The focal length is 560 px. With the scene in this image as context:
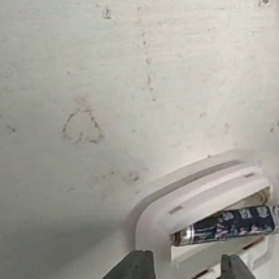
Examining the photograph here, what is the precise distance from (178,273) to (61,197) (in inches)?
1.85

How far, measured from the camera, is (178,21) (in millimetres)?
158

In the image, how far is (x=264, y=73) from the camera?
188 millimetres

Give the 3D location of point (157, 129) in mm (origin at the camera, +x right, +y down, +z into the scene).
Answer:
(6, -3, 164)

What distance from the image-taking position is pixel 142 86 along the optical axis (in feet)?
0.51

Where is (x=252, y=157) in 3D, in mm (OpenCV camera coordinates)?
(41, 7, 198)

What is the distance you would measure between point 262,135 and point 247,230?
0.04m

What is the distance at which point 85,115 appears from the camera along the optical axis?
0.15m

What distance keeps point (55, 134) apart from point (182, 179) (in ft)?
0.17

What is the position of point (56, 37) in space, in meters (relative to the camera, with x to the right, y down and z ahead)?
(-0.018, -0.023, 0.135)

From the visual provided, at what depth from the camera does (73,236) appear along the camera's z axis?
155mm

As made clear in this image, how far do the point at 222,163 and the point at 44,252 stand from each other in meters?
0.07

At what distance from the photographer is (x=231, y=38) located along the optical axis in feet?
0.57

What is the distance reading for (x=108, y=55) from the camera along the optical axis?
0.478 feet

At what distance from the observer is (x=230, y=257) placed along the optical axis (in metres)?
0.13

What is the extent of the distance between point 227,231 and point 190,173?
0.074ft

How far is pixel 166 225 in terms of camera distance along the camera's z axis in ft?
0.54
